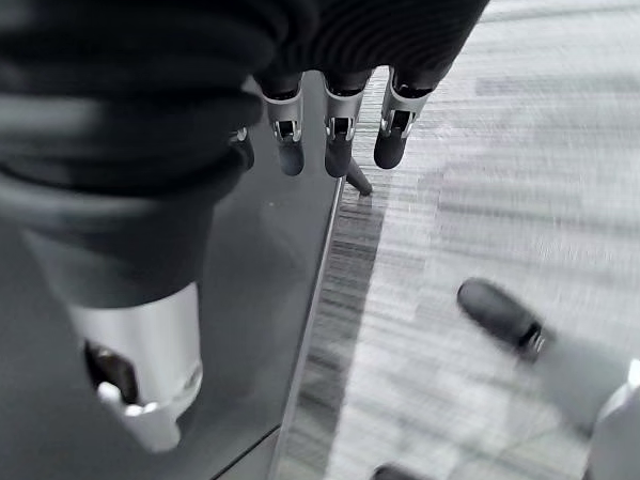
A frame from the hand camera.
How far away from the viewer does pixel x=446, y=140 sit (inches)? Its depth is about 23.3 inches.
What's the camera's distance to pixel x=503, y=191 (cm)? Its depth is about 54.9 centimetres.
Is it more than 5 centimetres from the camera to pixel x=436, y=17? Yes
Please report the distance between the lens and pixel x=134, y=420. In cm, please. About 7.9 centimetres from the camera.
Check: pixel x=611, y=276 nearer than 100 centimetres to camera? Yes
